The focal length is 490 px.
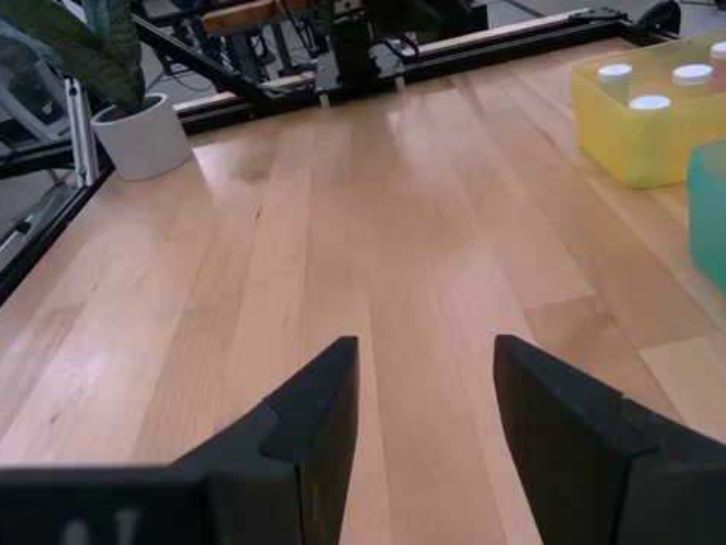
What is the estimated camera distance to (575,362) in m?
0.257

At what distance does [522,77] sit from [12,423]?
623 millimetres

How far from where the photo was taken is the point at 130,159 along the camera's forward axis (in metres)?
0.615

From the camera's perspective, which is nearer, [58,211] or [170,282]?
[170,282]

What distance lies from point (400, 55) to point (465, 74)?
3.80 inches

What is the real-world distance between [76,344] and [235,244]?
0.144 m

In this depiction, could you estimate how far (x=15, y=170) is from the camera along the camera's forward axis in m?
0.762

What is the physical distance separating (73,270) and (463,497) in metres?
0.423

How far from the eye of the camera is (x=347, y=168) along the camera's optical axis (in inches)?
20.18

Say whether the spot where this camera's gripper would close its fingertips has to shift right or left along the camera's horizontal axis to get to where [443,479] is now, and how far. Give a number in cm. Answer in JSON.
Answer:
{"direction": "right", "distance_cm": 2.1}

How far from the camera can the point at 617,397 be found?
0.234 feet

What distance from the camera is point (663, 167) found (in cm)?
35.0

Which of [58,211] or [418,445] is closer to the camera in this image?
[418,445]

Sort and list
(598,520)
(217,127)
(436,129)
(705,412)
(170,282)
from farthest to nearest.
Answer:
1. (217,127)
2. (436,129)
3. (170,282)
4. (705,412)
5. (598,520)

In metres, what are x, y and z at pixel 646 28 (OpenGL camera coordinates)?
(0.355, 0.306, -0.590)

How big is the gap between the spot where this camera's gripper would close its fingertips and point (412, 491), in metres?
0.140

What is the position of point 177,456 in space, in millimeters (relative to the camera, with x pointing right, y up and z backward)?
(-101, -100, -271)

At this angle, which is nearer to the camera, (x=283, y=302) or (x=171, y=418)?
(x=171, y=418)

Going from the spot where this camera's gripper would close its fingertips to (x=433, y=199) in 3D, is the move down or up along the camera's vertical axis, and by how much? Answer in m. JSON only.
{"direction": "up", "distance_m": 0.083}

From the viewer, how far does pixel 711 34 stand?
1.322 ft

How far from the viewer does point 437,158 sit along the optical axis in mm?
488

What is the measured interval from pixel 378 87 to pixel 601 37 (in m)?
0.314

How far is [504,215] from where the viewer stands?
1.254ft

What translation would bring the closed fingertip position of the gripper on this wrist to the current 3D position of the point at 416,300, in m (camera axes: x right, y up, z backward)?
(0.020, 0.000, -0.218)

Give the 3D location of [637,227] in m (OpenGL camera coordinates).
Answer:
(0.193, 0.031, -0.333)

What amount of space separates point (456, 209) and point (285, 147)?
28.5cm

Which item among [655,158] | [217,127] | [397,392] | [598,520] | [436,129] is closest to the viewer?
[598,520]
